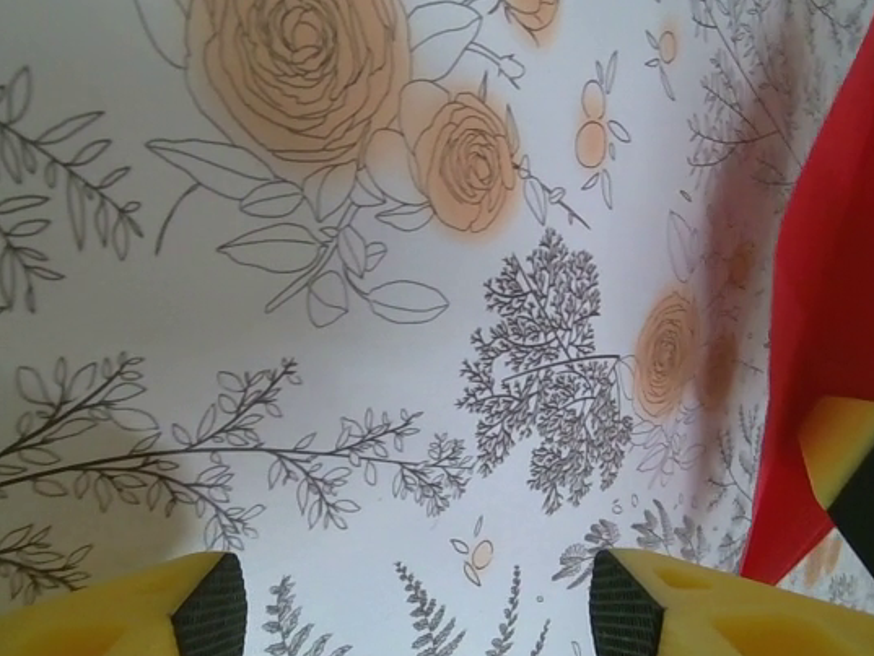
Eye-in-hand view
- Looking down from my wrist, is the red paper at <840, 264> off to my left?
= No
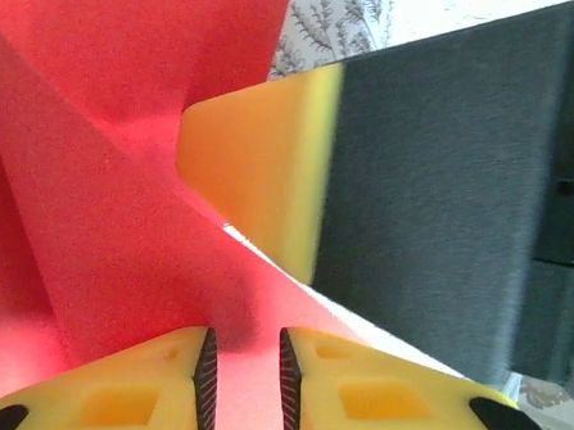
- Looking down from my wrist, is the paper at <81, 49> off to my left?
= Yes
